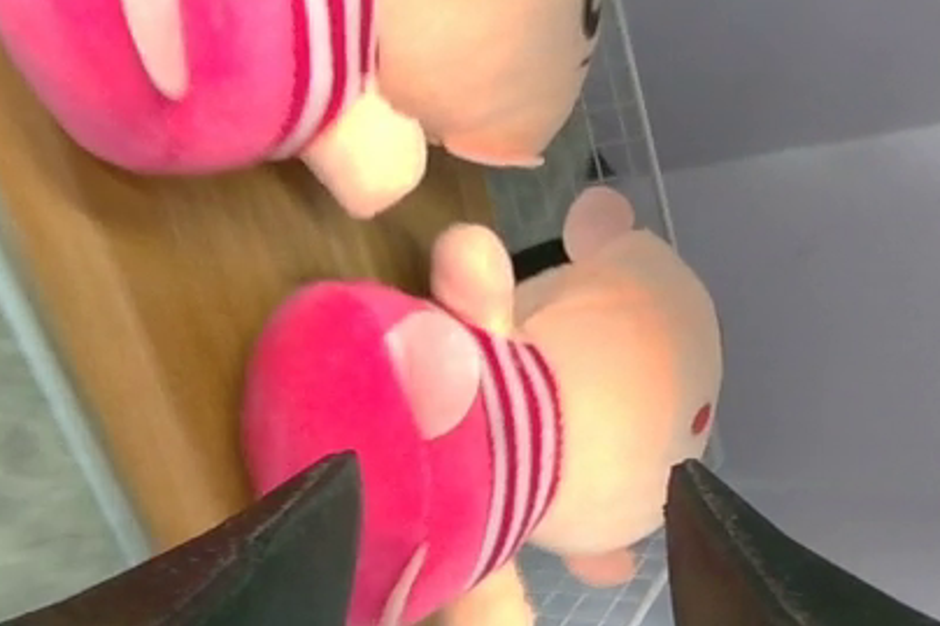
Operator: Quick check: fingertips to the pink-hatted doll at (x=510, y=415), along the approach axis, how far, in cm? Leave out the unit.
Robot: 6.3
